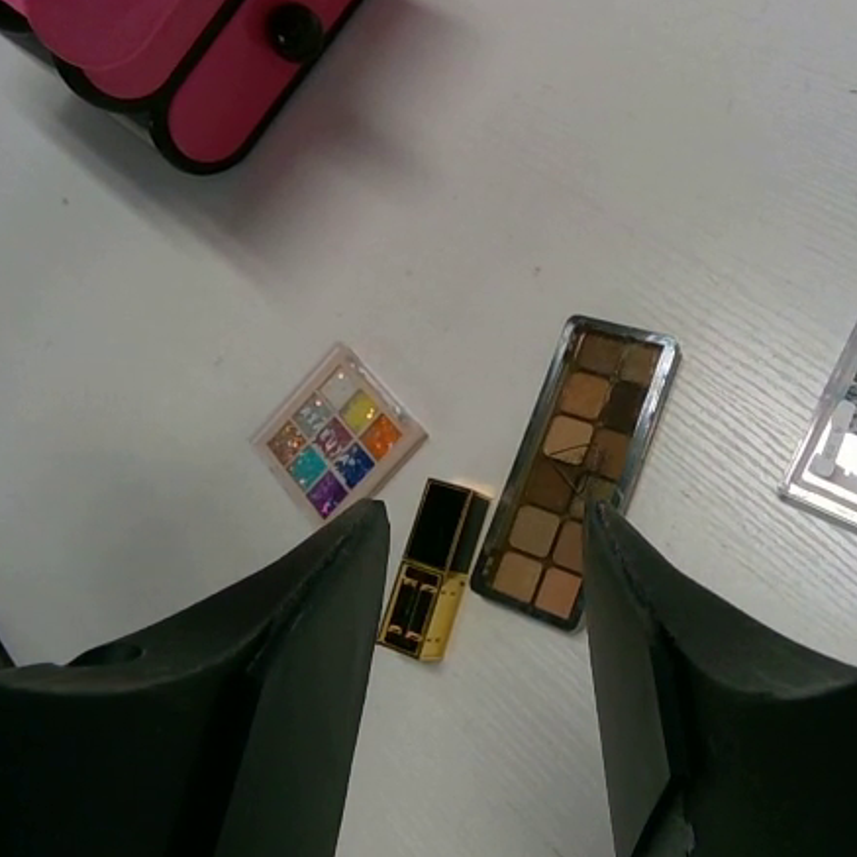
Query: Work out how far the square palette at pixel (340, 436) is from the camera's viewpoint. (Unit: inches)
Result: 14.9 inches.
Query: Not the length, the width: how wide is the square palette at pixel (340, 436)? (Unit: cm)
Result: 7.1 centimetres.
